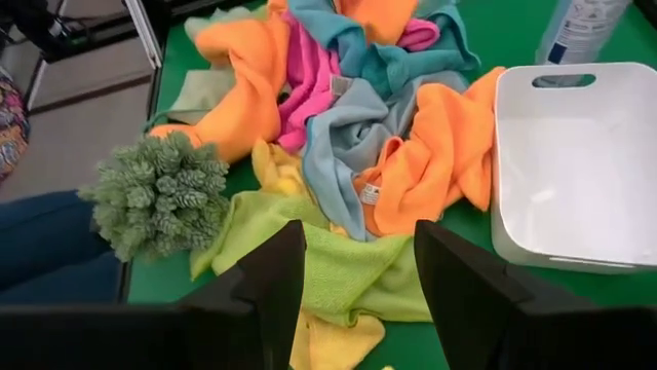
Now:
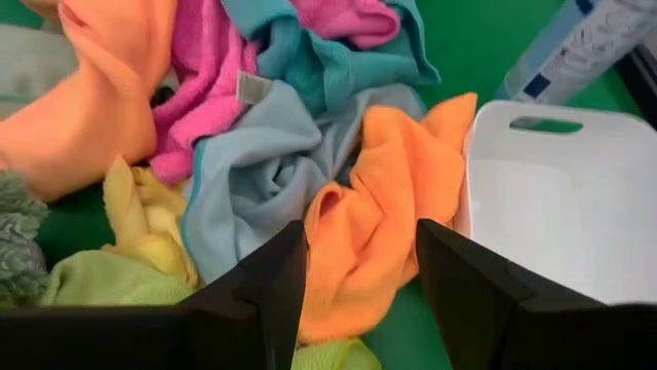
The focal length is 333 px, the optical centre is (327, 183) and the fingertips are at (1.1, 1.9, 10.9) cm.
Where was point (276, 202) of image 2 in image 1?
[358, 148]
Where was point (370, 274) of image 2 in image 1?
[424, 190]
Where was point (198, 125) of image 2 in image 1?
[307, 110]
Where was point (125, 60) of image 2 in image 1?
[263, 76]
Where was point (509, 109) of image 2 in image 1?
[528, 71]
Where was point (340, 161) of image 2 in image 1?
[402, 125]
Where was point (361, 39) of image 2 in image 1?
[414, 43]
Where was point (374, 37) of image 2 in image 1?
[421, 43]
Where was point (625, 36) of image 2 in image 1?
[608, 2]
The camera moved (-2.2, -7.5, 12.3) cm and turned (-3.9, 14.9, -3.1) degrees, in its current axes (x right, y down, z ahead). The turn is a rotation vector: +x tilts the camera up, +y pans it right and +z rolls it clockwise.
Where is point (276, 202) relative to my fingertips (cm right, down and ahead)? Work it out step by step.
Same point in image 1: (358, 148)
Lens distortion: small
Without the rotation = (358, 148) rotated by (3.9, -14.9, 3.1) degrees = (273, 124)
Shift in y = 124 − 202 = -78 px
Pixels from centre = 124 − 183 = -59 px
Depth = (focal length × move down − pixels from centre × move ahead) / shift = (333 × (-7.5) − (-59) × 12.3) / (-78) = (-2497.5 − (-725.7)) / (-78) = -1771.8 / (-78) = 22.7 cm
Right of the camera = (x − centre x) × depth / focal length = (276 − 327) × 22.7 / 333 = -3.5 cm
Down from the camera = (y − centre y) × depth / focal length = (202 − 183) × 22.7 / 333 = 1.3 cm
Offset = (right, down, depth) − fingertips = (-3.5, 1.3, 22.7) − (1.1, 1.9, 10.9) = (-4.6, -0.6, 11.8) cm
If I closed now, would that point be between the fingertips? no
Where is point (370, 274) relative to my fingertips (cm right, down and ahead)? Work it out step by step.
Same point in image 1: (424, 190)
Lens distortion: small
Without the rotation = (424, 190) rotated by (3.9, -14.9, 3.1) degrees = (335, 170)
Shift in y = 170 − 274 = -104 px
Pixels from centre = 170 − 183 = -13 px
Depth = (focal length × move down − pixels from centre × move ahead) / shift = (333 × (-7.5) − (-13) × 12.3) / (-104) = (-2497.5 − (-159.9)) / (-104) = -2337.6 / (-104) = 22.5 cm
Right of the camera = (x − centre x) × depth / focal length = (370 − 327) × 22.5 / 333 = 2.9 cm
Down from the camera = (y − centre y) × depth / focal length = (274 − 183) × 22.5 / 333 = 6.1 cm
Offset = (right, down, depth) − fingertips = (2.9, 6.1, 22.5) − (1.1, 1.9, 10.9) = (1.8, 4.2, 11.6) cm
If I closed now, would that point be between the fingertips? no
